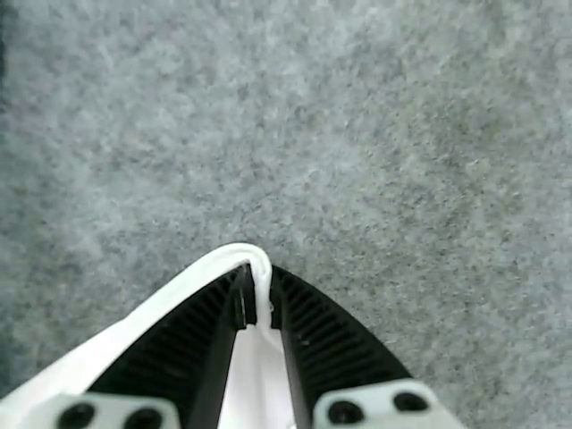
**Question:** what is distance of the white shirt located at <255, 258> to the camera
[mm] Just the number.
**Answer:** 119

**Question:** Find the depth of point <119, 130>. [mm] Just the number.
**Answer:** 105

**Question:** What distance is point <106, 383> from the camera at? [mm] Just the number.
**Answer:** 79

